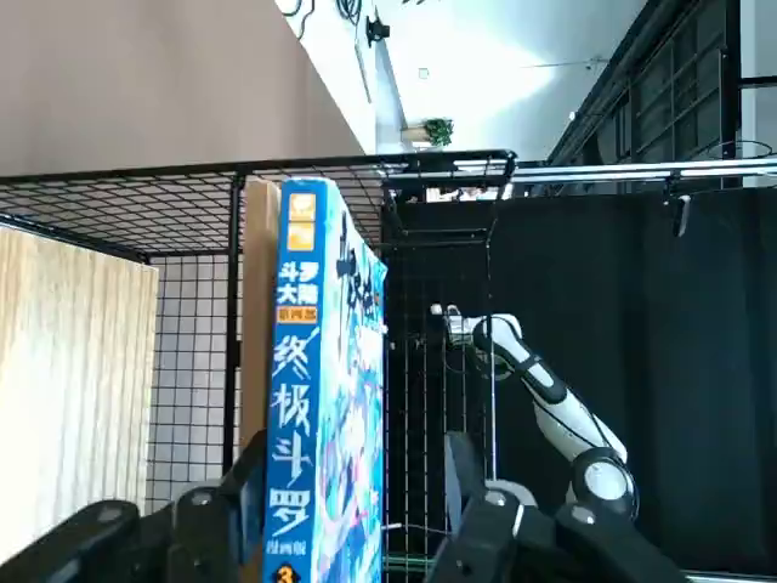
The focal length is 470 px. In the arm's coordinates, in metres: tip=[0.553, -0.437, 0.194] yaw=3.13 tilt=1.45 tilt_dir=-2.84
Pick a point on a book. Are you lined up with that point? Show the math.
Book: at (318, 401)
Going straight down, the gripper lands at: (333, 450)
Error right in the image ≈ -0.023 m
Error up in the image ≈ 0.017 m
Image right, in the arm's axes = (cos(yaw), sin(yaw)) = (cos(3.13), sin(3.13)) = (-1.000, 0.012)
Image up, in the arm's axes = (-sin(yaw), cos(yaw)) = (-0.012, -1.000)
Move = error right × image right + error up × image up = -0.023 × (-1.000, 0.012) + 0.017 × (-0.012, -1.000) = (0.023, -0.017) m
Target = tip + move = (0.553, -0.437) + (0.023, -0.017) = (0.576, -0.454) m
Distance to move = √(0.023² + (-0.017)²) = 0.029 m
Lined up (within 0.02 m)? 0.029 ≥ 0.02, so no
